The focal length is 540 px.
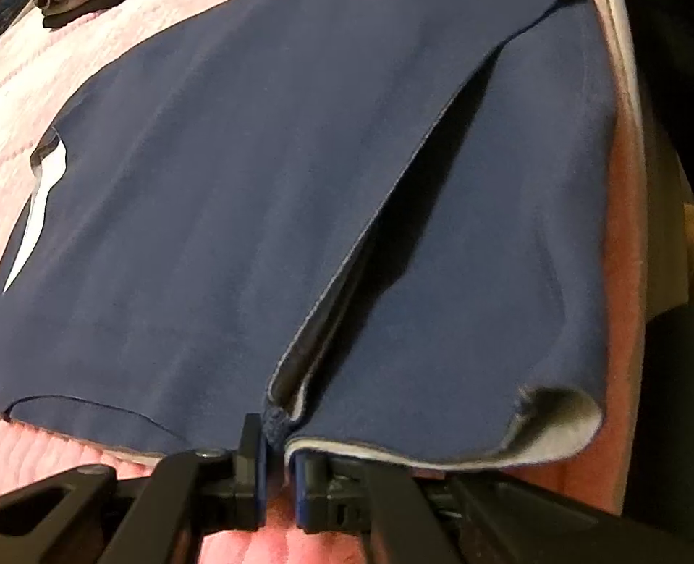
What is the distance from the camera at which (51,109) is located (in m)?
0.530

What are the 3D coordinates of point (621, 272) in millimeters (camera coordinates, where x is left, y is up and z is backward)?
(-93, 4, -165)

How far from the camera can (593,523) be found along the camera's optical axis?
0.068 metres

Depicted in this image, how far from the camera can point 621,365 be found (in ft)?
0.498

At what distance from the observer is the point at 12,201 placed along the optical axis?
0.451 m

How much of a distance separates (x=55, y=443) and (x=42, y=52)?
75.8 cm

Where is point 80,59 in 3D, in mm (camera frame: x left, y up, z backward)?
(325, 285, -573)

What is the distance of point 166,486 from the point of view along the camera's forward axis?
0.088 meters

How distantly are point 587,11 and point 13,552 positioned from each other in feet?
0.867

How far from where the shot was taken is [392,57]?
0.236m

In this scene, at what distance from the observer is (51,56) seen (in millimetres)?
675

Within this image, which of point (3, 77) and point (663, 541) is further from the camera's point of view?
point (3, 77)

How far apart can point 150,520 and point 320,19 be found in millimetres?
272

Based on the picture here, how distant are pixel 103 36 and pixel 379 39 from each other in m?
0.493

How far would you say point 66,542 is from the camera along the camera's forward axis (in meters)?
0.064

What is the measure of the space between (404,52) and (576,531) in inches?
8.62

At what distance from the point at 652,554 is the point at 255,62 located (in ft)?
0.956

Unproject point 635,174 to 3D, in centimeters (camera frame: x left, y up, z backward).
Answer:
(-10.8, 4.0, -17.7)

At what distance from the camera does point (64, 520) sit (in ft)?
0.224
